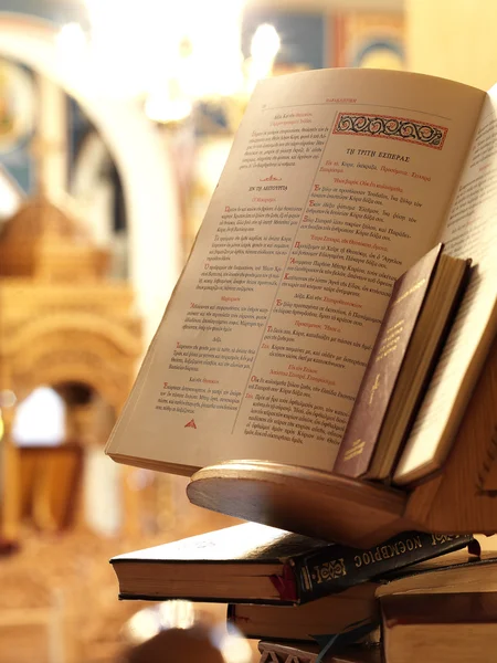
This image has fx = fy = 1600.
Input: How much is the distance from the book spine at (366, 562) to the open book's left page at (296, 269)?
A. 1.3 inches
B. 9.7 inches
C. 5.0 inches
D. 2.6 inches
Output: B
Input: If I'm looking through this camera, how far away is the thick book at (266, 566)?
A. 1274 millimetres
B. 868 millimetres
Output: A
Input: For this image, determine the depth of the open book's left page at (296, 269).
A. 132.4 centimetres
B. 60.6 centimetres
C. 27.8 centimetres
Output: A
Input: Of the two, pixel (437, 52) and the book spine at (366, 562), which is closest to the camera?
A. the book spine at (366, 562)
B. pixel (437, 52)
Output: A
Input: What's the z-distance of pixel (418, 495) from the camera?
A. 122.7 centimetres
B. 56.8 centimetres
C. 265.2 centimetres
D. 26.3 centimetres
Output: A
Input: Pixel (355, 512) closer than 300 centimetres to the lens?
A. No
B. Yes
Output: B
